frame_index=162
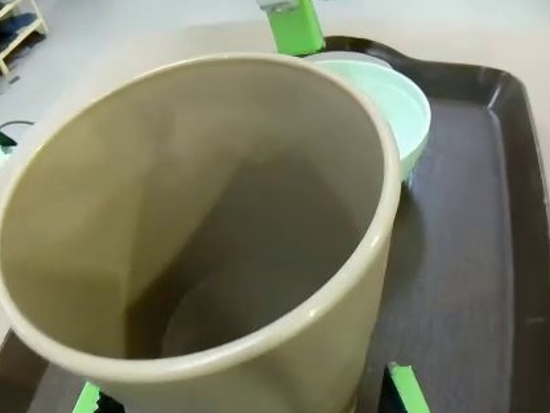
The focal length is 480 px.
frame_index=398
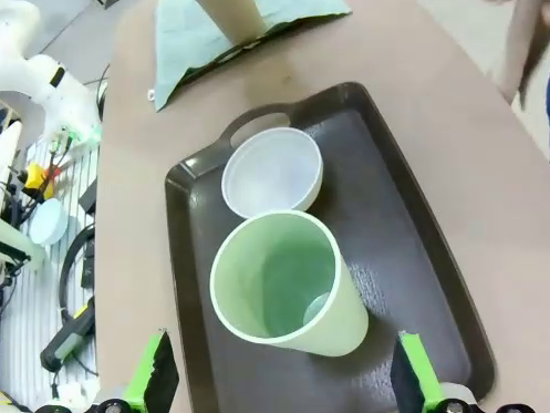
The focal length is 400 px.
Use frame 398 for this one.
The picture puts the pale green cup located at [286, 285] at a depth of 34 centimeters.
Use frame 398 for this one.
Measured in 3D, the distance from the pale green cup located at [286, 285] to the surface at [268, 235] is 8 centimeters.
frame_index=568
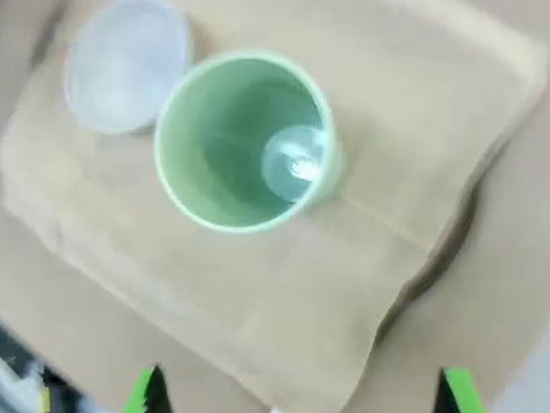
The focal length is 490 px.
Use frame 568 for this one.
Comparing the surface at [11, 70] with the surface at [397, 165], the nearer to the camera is the surface at [397, 165].
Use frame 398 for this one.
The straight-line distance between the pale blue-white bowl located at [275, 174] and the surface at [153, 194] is 20 centimeters.
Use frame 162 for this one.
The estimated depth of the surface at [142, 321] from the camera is 14 centimeters.
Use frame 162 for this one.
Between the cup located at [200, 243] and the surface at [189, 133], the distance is 4 centimeters.
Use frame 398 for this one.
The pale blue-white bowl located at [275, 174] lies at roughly 47 centimeters from the camera.
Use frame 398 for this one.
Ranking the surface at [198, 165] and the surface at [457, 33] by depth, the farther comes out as the surface at [457, 33].
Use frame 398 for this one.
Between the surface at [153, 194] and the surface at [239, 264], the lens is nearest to the surface at [239, 264].
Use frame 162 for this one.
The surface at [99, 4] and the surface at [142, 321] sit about 352 centimeters from each other.
